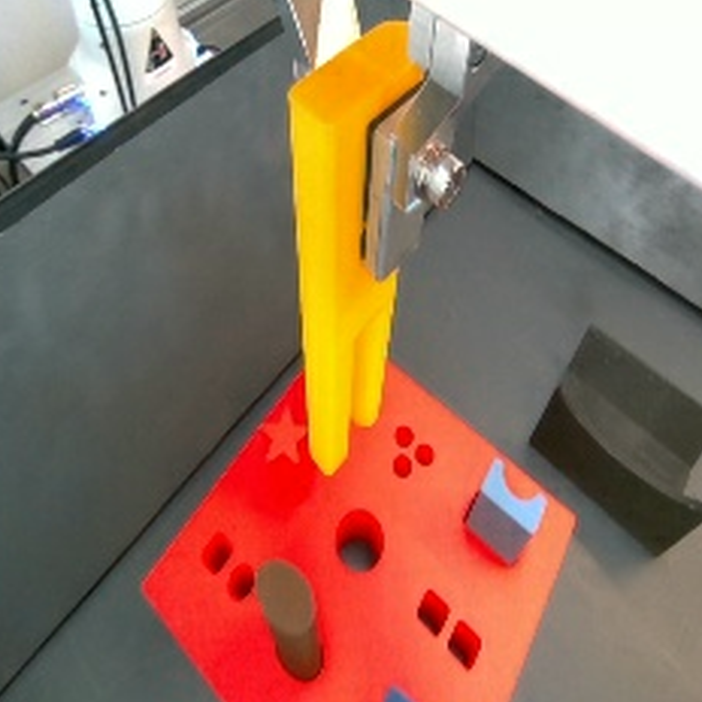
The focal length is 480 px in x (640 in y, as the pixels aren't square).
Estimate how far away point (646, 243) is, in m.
0.523
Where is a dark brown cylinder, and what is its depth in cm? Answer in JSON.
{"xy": [285, 597], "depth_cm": 23.7}
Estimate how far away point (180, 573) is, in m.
0.341
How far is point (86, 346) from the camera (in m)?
0.374
